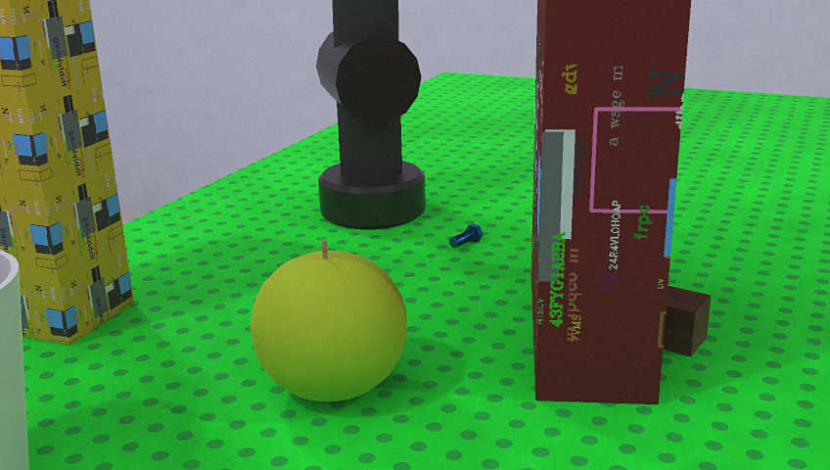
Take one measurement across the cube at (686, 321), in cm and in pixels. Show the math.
True span ~ 3.7 cm
Edge pixels: (683, 354), (689, 291)
Span in pixels = sqrt((689 - 683)**2 + (354 - 291)**2) = 63 px
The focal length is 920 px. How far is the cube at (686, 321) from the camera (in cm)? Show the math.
Distance = focal length * true span / span in pixels = 920 * 3.7 / 63 = 54.0 cm
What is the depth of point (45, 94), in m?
0.516
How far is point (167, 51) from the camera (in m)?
3.041
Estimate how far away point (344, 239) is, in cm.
71.2
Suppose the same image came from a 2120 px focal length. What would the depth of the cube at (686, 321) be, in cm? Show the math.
Distance = focal length * true span / span in pixels = 2120 * 3.7 / 63 = 124.5 cm
